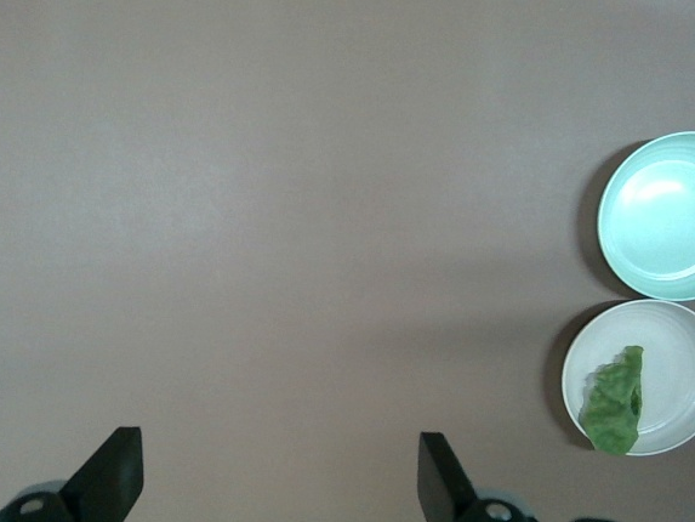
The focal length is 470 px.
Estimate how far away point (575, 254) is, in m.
0.579
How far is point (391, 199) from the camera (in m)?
0.575
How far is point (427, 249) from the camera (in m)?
0.581
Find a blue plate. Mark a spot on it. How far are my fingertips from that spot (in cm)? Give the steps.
Where the fingertips would meet: at (281, 455), depth ≈ 16.4 cm
Blue plate: at (648, 202), depth ≈ 56.4 cm
Forward = object depth − fingertip depth = 56.4 − 16.4 = 40.0 cm
Right of the fingertips ≈ 41.9 cm
Down from the fingertips ≈ -15.3 cm
Total distance = √(forward² + right² + down²) = √(40.0² + 41.9² + (-15.3)²) = 59.9 cm
